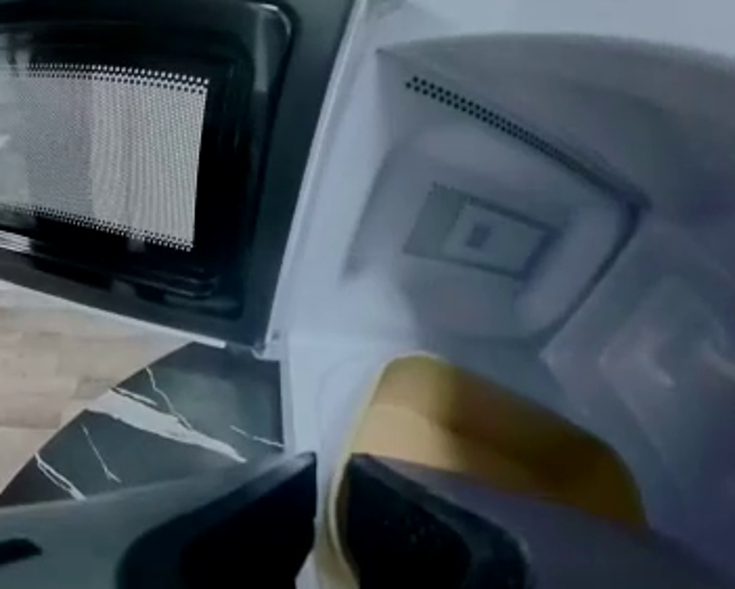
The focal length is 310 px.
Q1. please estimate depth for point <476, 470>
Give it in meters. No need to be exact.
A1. 0.15 meters

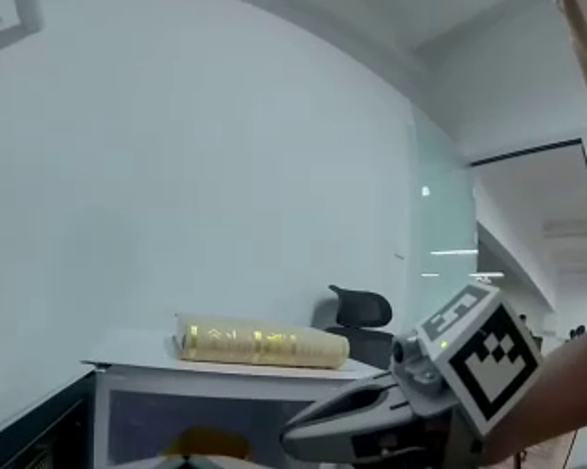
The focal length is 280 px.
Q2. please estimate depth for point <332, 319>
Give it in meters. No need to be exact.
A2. 1.22 meters

